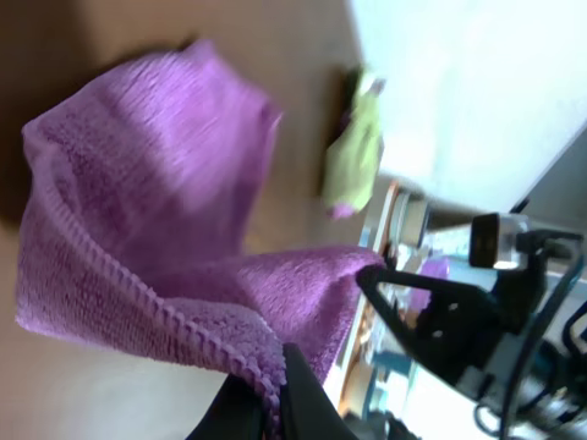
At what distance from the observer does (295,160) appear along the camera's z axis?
0.470m

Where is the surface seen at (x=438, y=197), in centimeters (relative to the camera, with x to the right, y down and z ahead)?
(47.7, -7.5, 135.1)

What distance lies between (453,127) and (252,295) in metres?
0.740

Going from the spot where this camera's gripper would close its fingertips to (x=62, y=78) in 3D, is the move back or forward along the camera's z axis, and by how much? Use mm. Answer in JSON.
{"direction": "forward", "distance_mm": 80}

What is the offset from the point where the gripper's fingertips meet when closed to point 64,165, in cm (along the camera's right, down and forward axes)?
(-9.9, -5.9, 8.3)

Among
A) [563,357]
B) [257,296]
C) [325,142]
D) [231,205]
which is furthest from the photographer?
[325,142]

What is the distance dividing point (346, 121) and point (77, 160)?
1.498 feet

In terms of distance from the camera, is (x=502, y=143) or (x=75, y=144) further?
(x=502, y=143)

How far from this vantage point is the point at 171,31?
23.2cm

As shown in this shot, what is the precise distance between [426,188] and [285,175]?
952 millimetres

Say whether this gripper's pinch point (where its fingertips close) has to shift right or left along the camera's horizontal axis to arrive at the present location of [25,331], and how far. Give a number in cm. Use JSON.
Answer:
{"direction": "left", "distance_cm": 12.6}

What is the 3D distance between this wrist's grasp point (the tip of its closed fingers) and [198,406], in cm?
34.1

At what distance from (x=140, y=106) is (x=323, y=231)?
47.6cm

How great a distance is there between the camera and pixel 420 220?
1373mm

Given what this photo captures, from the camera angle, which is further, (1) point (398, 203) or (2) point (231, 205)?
(1) point (398, 203)

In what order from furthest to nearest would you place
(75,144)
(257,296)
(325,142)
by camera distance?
(325,142) > (257,296) > (75,144)

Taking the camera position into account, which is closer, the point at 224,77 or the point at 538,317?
the point at 538,317

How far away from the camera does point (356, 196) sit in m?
0.631

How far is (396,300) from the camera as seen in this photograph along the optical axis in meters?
0.292

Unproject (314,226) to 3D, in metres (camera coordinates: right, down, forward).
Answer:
(0.031, 0.010, 0.613)

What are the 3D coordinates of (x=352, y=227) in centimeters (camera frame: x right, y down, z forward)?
(12.7, 1.7, 87.5)

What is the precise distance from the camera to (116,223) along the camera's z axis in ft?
0.721

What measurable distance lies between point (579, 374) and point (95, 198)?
0.313 m

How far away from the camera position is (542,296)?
0.259 m

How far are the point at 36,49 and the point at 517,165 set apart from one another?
3.326 feet

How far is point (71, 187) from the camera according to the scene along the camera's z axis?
0.184m

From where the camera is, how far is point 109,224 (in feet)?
0.705
